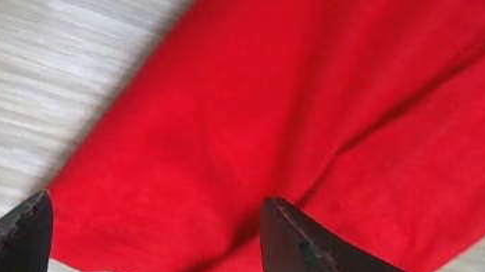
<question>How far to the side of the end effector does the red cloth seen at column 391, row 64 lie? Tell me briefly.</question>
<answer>3.8 in to the right, roughly.</answer>
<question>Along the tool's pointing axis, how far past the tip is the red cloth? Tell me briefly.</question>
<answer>3.4 in in the pointing direction.</answer>
